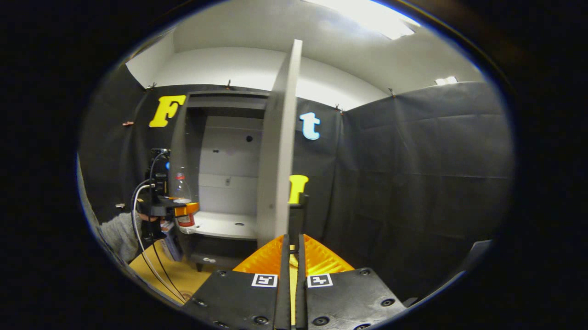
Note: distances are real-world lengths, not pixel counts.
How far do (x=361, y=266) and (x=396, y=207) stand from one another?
2.002ft

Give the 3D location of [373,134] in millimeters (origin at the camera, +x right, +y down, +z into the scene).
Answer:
(582, -287, 951)

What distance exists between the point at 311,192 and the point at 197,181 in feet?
2.807

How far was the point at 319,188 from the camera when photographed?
1216 millimetres

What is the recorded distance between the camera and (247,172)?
0.769 meters

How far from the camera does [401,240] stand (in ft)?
1.996

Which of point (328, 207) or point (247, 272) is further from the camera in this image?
point (328, 207)

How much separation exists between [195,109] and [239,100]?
9.37 inches

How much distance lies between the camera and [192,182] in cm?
59.4

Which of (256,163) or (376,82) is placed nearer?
(256,163)

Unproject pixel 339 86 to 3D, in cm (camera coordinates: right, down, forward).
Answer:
(52.5, -109.4, 142.5)

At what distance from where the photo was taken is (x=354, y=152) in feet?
3.670

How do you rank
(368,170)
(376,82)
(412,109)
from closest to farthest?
(412,109), (368,170), (376,82)

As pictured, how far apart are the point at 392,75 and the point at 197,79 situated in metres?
2.471

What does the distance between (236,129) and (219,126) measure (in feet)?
0.351

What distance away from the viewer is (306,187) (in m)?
1.174

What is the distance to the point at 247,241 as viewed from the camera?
757 mm

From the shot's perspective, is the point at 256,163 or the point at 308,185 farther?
the point at 308,185

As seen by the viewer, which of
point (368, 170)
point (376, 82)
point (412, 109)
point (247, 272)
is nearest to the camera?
point (247, 272)

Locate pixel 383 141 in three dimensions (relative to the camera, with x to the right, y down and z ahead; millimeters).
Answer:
(610, -209, 864)

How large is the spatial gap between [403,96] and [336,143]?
76.1cm

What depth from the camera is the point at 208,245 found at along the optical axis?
0.605 m

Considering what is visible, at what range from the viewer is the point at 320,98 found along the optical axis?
50.15 inches
